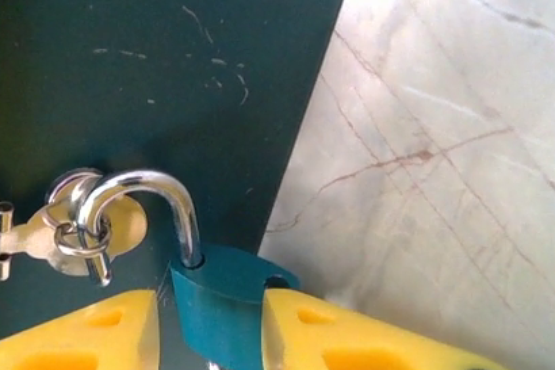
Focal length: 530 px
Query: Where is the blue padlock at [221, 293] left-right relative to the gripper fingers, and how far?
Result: 0.2 centimeters to the right
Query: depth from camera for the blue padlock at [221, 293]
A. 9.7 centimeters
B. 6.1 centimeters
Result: A.
